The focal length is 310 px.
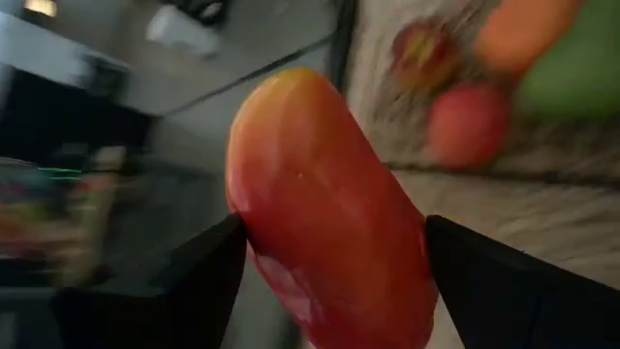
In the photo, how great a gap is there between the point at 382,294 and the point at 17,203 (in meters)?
3.39

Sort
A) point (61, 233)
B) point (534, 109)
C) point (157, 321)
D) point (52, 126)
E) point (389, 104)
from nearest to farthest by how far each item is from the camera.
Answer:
point (157, 321)
point (534, 109)
point (389, 104)
point (61, 233)
point (52, 126)

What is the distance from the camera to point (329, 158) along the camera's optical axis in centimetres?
9.2

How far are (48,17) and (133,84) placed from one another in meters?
1.06

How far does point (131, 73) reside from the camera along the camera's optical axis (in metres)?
4.08

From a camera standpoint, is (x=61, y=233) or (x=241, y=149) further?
(x=61, y=233)

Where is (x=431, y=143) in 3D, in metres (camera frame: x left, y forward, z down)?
(-0.118, 0.309, -0.033)

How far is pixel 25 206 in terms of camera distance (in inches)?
98.38

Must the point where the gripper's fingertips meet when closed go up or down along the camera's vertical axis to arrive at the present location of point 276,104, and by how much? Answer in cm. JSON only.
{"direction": "up", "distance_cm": 4.1}

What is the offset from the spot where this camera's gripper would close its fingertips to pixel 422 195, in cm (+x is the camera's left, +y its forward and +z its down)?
(-12.0, 25.9, 0.2)

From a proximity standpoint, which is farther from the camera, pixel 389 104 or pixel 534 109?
pixel 389 104

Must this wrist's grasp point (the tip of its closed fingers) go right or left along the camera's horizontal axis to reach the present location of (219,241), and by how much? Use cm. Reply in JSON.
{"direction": "left", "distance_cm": 3.4}

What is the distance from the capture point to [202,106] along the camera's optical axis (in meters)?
3.30

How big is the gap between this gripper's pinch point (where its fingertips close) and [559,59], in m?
0.24

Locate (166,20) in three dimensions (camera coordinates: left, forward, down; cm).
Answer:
(153.4, 326.4, -164.6)

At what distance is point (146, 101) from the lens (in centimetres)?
417.8

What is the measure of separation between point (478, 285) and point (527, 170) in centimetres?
27.3

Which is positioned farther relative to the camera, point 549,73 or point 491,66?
point 491,66

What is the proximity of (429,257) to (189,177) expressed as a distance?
10.160 ft

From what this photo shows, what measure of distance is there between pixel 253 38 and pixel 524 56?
3050 mm

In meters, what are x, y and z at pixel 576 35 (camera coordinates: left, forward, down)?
(-0.198, 0.232, -0.106)

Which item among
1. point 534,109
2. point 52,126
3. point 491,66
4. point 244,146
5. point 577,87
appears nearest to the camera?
point 244,146

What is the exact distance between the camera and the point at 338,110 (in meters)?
0.10

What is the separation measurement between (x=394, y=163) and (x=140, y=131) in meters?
3.85

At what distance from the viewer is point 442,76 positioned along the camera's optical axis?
0.33m

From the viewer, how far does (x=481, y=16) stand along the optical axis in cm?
36.9

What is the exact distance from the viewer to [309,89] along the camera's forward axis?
98 mm
